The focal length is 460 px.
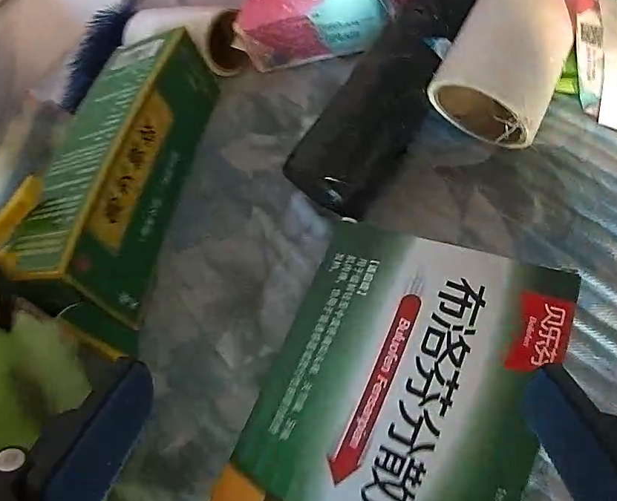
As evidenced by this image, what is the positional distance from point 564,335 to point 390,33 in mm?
146

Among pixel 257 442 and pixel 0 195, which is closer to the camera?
pixel 257 442

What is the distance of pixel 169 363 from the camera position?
18.2cm

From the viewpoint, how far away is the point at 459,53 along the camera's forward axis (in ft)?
0.52

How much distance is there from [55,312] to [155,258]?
0.05m

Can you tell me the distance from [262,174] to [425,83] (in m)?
0.09

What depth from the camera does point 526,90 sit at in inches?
5.83

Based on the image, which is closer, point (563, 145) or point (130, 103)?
point (563, 145)

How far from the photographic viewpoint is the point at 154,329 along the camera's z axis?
19.3cm

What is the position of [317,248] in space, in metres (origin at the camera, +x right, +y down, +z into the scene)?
(0.004, -0.001, 0.186)

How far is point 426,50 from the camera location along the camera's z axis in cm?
17.9

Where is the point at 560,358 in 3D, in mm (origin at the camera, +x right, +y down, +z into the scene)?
(73, 32, 117)

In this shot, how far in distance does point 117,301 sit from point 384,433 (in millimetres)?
123

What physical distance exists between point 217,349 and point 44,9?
457mm

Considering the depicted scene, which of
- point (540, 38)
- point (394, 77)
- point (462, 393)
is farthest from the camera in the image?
point (394, 77)

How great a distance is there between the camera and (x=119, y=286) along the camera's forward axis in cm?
18.5

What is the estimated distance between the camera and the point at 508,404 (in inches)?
4.55

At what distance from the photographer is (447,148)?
18.9 centimetres

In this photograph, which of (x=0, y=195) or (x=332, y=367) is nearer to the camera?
(x=332, y=367)

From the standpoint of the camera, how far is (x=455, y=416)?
11.9cm

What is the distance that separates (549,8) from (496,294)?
4.70 inches

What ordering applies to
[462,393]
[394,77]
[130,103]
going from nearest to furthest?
[462,393]
[394,77]
[130,103]

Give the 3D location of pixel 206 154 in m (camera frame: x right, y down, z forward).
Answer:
(-0.056, -0.052, 0.241)
